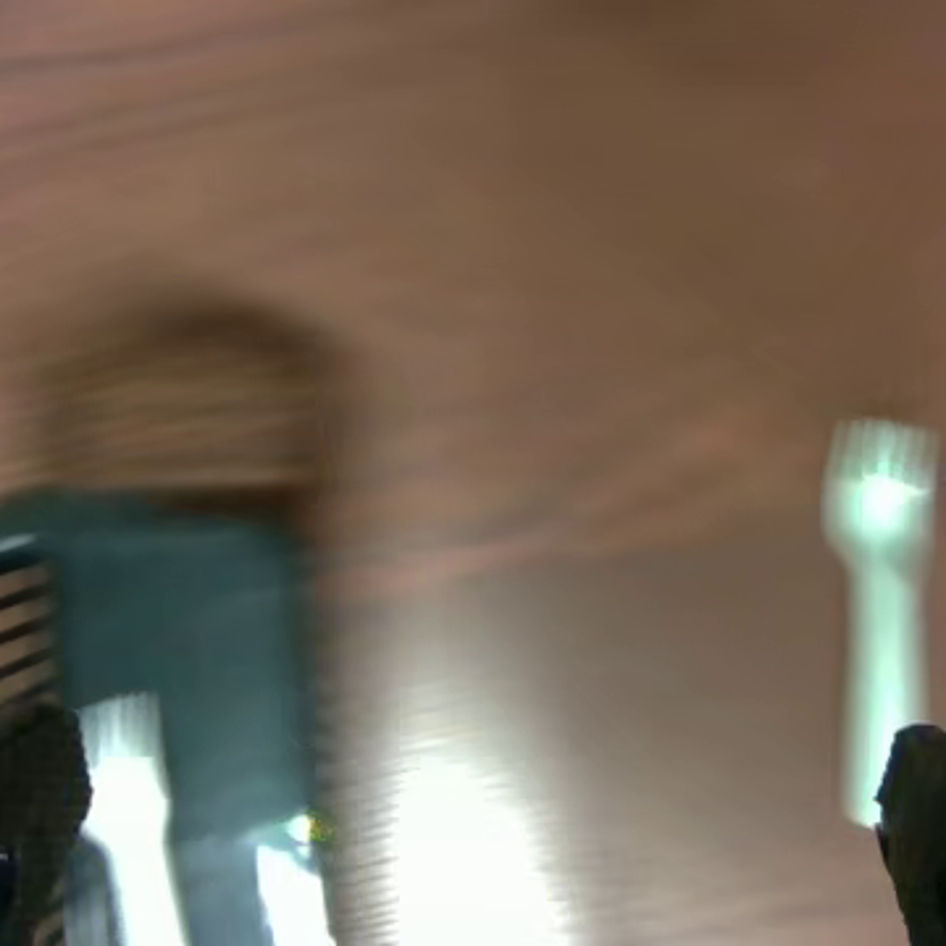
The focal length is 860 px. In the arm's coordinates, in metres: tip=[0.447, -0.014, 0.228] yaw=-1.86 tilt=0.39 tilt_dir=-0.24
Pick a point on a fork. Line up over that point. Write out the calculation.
Fork: at (884, 458)
Spot straight below the gripper: (491, 534)
Error right in the image: about 0.149 m
Error up in the image: about 0.031 m
Image right, in the arm's axes = (cos(yaw), sin(yaw)) = (cos(-1.86), sin(-1.86)) = (-0.285, -0.958)
Image up, in the arm's axes = (-sin(yaw), cos(yaw)) = (0.958, -0.285)
Move = error right * image right + error up * image up = 0.149 * (-0.285, -0.958) + 0.031 * (0.958, -0.285) = (-0.013, -0.152) m
Goal = tip + move = (0.447, -0.014) + (-0.013, -0.152) = (0.434, -0.166) m
Distance to move = sqrt((-0.013)^2 + (-0.152)^2) = 0.153 m
Lined up before the move (within 0.02 m)? 0.153 >= 0.02, so no
